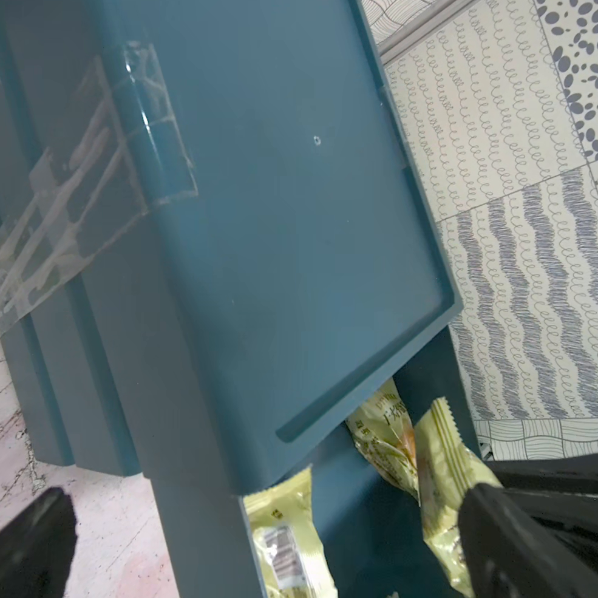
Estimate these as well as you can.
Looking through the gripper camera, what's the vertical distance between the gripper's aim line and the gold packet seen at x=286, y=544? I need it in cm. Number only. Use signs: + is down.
+9.1

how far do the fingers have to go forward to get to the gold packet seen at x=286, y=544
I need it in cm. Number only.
4.9

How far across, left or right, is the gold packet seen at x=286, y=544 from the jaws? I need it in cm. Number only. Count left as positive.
-0.8

